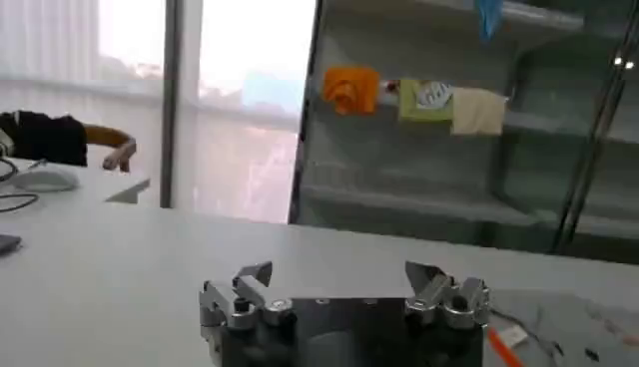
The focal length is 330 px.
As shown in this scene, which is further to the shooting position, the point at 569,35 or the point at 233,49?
the point at 233,49

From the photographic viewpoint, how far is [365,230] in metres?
1.609

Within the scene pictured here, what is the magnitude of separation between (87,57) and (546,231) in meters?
2.246

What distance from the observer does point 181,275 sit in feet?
1.377

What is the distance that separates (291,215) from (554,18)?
114.5cm

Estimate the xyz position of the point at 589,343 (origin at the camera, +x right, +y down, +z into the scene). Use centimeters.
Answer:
(33.0, 19.1, 40.1)

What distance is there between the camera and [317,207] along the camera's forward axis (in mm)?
1580

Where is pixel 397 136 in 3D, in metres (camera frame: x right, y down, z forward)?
(0.359, -0.240, 1.531)

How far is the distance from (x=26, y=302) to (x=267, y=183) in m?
1.440

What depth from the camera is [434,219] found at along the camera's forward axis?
160.1 cm

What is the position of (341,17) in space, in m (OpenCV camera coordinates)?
(0.093, -0.737, 1.419)

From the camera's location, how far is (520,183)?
54.87 inches

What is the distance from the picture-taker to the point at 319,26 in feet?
4.676

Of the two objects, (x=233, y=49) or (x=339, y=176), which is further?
(x=233, y=49)

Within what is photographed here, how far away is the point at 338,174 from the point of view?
1.425 metres

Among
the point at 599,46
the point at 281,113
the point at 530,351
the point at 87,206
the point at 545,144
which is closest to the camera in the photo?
the point at 530,351

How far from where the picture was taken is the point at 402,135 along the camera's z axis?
1.530 m

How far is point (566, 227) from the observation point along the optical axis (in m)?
1.149

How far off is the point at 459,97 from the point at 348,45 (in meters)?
0.580

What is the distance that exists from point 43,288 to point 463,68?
5.361ft

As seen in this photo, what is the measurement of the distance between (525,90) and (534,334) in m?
1.358

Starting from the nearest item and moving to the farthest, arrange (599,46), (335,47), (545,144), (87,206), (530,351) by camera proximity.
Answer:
1. (530,351)
2. (87,206)
3. (599,46)
4. (545,144)
5. (335,47)

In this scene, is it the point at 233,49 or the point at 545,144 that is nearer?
the point at 545,144
